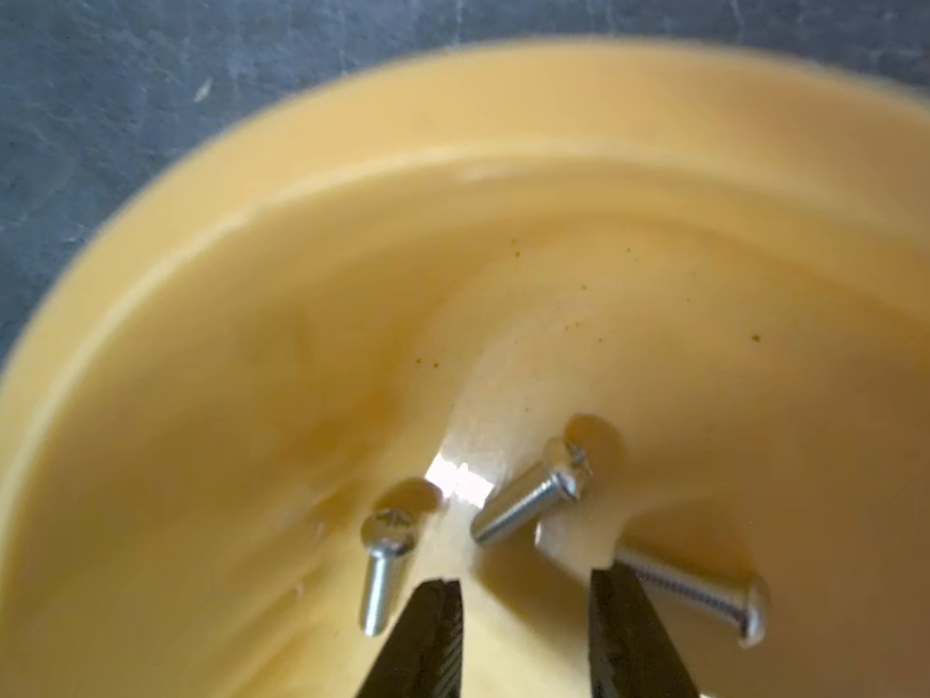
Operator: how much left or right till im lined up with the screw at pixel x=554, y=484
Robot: Right by 0.4 centimeters.
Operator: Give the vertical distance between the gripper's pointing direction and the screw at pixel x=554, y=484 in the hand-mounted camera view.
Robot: Up by 1.6 centimeters.
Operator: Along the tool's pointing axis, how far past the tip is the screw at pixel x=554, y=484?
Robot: Approximately 1.1 centimeters.
